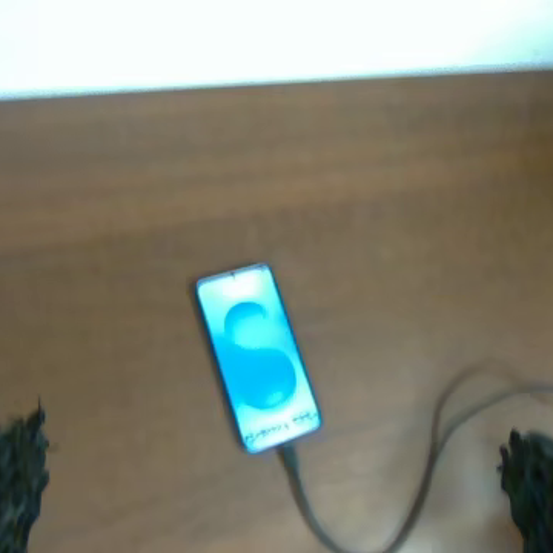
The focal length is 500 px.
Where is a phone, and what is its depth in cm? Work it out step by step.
Location: (255, 347)
Opposite edges: (228, 271), (285, 441)
Span in the image = sqrt((285 - 228)^2 + (441 - 271)^2) = 179 px
Physical span ≈ 16.1 cm
Depth = focal length * physical span / span in the image = 500 * 16.1 / 179 = 45.0 cm
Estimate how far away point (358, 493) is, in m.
0.449
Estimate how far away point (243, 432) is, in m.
0.430
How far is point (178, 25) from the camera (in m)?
0.439
